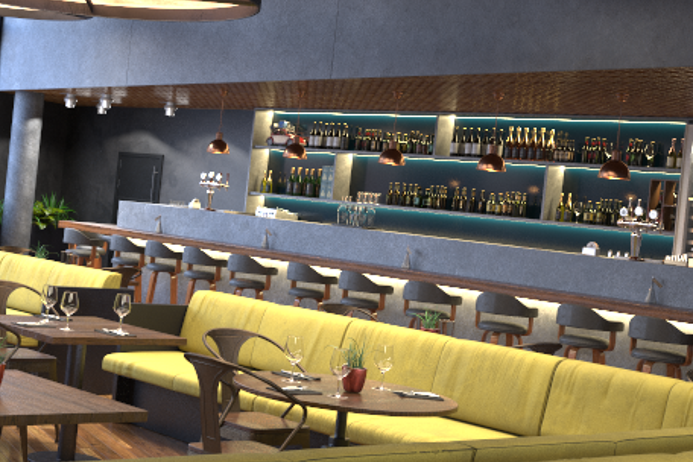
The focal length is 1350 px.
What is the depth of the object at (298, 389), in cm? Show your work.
Edges: (280, 388), (322, 391)
True span ≈ 18.4 cm
Apparent span = √((322 - 280)² + (391 - 388)²) = 42 px
Depth = focal length · true span / apparent span = 1350 · 18.4 / 42 = 591.4 cm
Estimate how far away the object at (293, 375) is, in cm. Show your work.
Edges: (270, 373), (323, 376)
True span ≈ 24.9 cm
Apparent span = √((323 - 270)² + (376 - 373)²) = 53 px
Depth = focal length · true span / apparent span = 1350 · 24.9 / 53 = 634.2 cm
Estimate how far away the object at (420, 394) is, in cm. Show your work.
Edges: (389, 391), (442, 396)
True span ≈ 24.1 cm
Apparent span = √((442 - 389)² + (396 - 391)²) = 53 px
Depth = focal length · true span / apparent span = 1350 · 24.1 / 53 = 613.9 cm
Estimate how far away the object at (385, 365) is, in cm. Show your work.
Edges: (383, 345), (383, 390)
True span ≈ 21.1 cm
Apparent span = 390 - 345 = 45 px
Depth = focal length · true span / apparent span = 1350 · 21.1 / 45 = 633.0 cm
